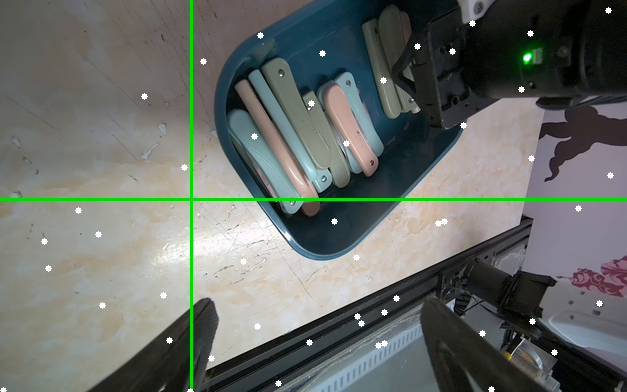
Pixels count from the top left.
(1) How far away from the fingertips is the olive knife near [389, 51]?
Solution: about 240mm
